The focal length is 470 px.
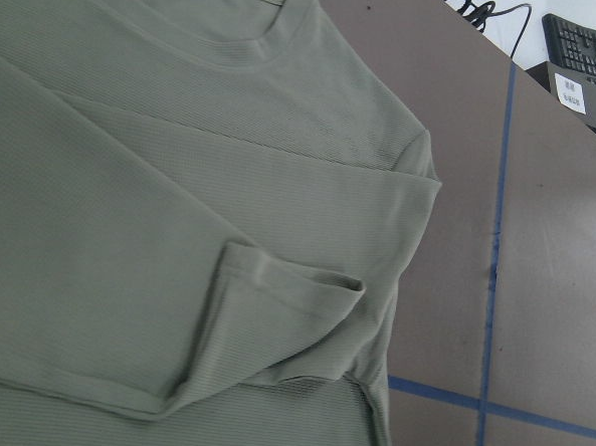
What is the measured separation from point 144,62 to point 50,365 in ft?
0.620

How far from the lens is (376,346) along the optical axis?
0.357 meters

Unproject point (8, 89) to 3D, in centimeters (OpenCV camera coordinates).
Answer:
(-15.8, -7.3, 25.6)

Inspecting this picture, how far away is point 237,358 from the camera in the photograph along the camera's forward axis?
0.292 metres

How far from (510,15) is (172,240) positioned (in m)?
0.732

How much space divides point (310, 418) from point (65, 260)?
0.636 ft

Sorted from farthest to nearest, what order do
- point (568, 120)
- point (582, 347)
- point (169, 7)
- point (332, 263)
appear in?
point (568, 120) > point (582, 347) > point (332, 263) > point (169, 7)

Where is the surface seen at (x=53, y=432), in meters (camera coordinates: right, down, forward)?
(-0.126, 0.108, 0.241)

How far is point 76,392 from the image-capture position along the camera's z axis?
9.69 inches

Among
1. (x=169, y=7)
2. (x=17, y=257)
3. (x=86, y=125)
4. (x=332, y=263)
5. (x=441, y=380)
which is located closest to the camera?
(x=17, y=257)

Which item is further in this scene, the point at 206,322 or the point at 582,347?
the point at 582,347

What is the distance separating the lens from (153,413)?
0.264 m

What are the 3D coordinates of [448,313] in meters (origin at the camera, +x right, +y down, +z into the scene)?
(0.139, 0.084, 0.428)

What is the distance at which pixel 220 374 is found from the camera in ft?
0.928

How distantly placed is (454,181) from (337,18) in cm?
19.2

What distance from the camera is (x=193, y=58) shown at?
1.059 feet

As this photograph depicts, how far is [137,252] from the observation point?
0.279 meters

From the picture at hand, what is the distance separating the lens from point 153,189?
0.292 metres

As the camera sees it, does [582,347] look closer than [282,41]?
No

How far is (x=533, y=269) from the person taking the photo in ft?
1.695

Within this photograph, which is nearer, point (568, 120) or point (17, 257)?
point (17, 257)

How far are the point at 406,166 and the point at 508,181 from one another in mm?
168

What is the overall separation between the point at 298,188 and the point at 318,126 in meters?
0.059
